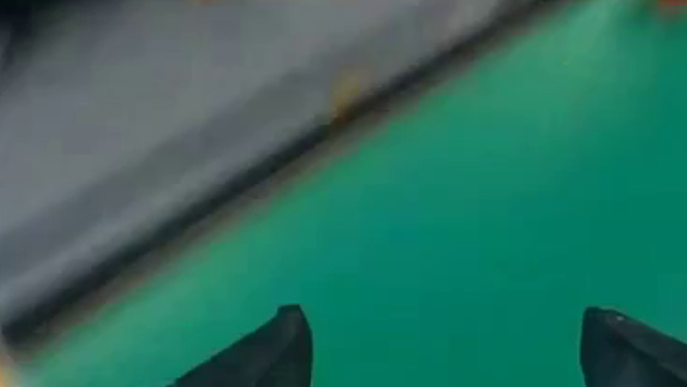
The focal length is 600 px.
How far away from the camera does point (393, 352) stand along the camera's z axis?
0.349m

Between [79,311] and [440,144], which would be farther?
[440,144]

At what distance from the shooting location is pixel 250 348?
87 mm

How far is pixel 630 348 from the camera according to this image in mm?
83

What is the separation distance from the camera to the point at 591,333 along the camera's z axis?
0.098 meters

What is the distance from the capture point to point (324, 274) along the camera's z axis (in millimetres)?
400

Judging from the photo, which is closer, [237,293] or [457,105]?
[237,293]

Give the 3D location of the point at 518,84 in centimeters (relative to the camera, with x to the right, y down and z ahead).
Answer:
(15.7, -9.7, 53.3)

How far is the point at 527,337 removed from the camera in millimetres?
345

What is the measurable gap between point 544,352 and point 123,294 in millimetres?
268

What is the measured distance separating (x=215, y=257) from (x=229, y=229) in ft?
0.084

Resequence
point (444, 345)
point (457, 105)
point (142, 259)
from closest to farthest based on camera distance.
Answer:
point (444, 345) < point (142, 259) < point (457, 105)

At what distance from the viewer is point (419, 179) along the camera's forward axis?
18.00 inches

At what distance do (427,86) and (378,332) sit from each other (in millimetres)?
262

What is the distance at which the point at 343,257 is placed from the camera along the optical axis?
0.407 m

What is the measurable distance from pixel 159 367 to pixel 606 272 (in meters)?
0.283

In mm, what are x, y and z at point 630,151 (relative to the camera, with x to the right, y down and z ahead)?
(224, -33, 455)

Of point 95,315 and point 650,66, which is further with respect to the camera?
point 650,66

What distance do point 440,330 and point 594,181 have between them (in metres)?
0.177

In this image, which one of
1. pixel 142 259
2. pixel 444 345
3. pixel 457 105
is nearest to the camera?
pixel 444 345

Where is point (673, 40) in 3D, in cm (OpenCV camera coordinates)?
(31.1, -14.5, 55.1)

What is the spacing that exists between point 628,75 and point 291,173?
31.1 cm

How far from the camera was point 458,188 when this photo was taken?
44.6cm
